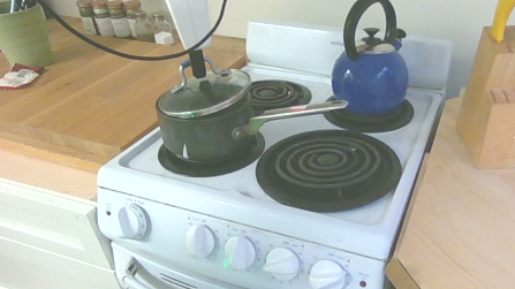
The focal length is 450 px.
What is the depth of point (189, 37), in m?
0.582
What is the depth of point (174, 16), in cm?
56.2
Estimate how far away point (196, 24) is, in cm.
57.6
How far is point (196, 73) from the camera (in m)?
0.718
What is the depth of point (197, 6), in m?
0.566
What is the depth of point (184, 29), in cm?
57.4
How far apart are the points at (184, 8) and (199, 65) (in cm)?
15.4
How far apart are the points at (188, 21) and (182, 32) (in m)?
0.017
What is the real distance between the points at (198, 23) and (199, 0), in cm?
2.8
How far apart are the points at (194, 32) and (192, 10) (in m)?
0.028
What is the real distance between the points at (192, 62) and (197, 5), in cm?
14.9
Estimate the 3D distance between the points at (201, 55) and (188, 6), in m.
0.139
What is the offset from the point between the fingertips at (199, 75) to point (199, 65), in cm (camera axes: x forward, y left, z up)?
-2.4, -0.7, 1.2
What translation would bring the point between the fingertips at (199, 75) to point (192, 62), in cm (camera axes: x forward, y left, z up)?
-3.3, 0.2, 1.4
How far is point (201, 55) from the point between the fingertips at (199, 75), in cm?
4.5
